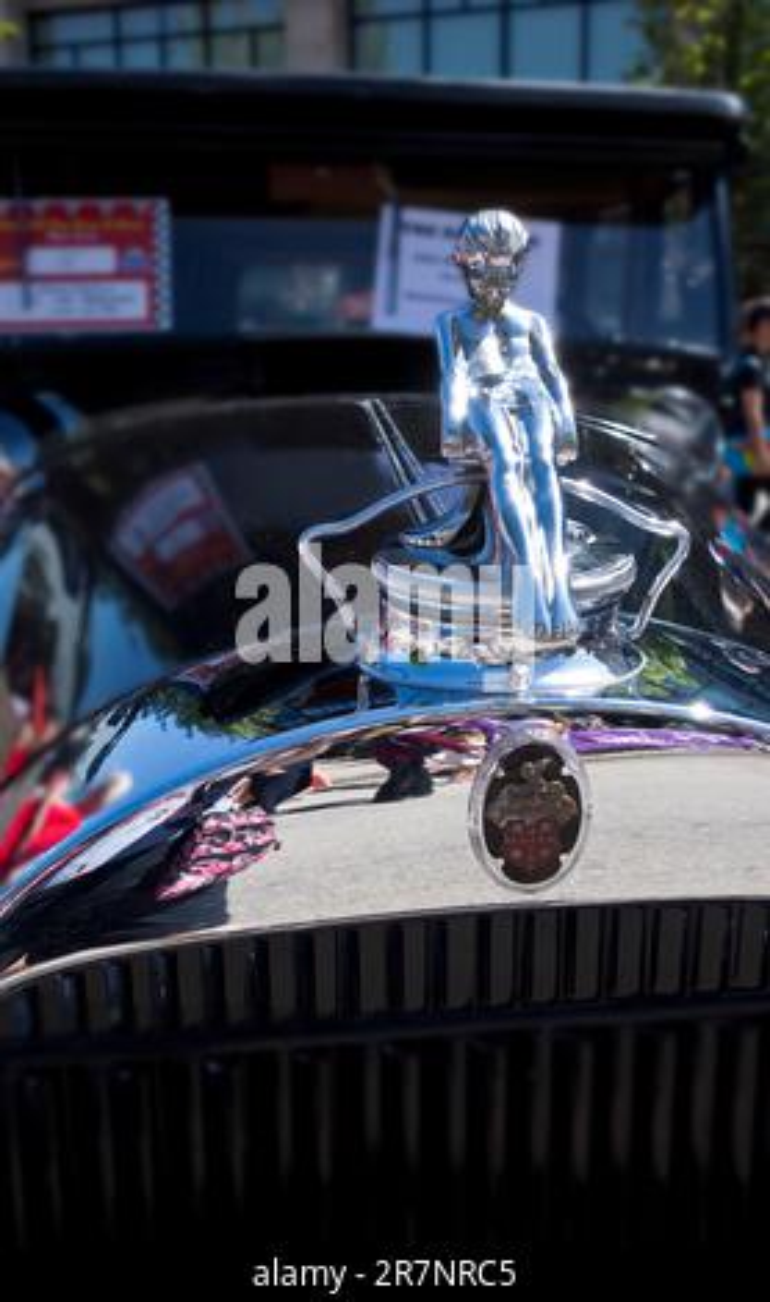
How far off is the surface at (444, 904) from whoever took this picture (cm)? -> 135
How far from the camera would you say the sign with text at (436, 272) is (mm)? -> 3140
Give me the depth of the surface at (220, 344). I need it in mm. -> 3142
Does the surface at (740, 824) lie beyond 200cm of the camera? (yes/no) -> No.
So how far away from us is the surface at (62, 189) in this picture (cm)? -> 302
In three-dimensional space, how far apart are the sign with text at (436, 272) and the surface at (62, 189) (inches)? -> 23
